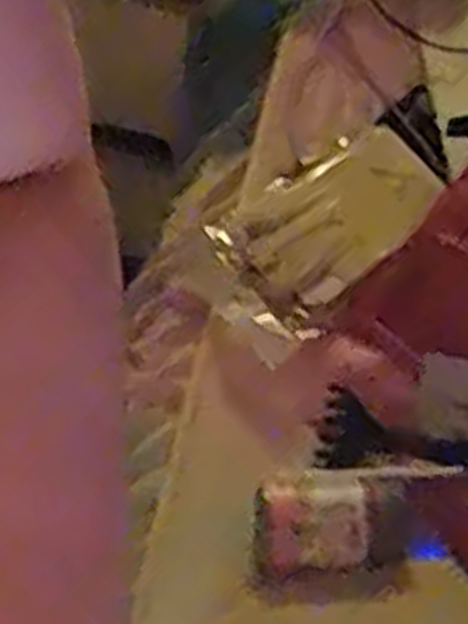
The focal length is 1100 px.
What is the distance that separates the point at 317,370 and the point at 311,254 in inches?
3.47

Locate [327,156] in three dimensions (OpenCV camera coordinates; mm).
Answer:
(64, -106, 779)

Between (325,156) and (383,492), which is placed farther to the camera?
(325,156)

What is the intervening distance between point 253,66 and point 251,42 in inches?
0.69

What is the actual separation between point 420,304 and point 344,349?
2.48 inches

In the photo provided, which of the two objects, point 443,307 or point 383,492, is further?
point 443,307

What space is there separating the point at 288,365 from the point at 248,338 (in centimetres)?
3.3

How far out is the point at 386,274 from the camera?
72.9 centimetres

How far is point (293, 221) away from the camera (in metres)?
0.78

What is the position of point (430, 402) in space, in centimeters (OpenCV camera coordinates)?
(12.4, 5.8, 69.9)

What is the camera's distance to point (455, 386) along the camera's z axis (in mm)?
704

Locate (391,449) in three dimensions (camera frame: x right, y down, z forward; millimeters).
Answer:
(99, 86, 686)

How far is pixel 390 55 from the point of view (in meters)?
0.84

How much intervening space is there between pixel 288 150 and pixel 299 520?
0.29 metres

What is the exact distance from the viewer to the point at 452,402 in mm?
700

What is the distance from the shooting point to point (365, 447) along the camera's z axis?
2.259 ft

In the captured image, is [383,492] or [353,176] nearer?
[383,492]

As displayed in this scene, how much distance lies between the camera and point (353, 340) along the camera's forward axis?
71.2cm

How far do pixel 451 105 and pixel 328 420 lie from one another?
254 mm

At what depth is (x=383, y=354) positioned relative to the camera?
71.0cm

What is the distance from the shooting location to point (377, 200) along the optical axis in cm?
78.3
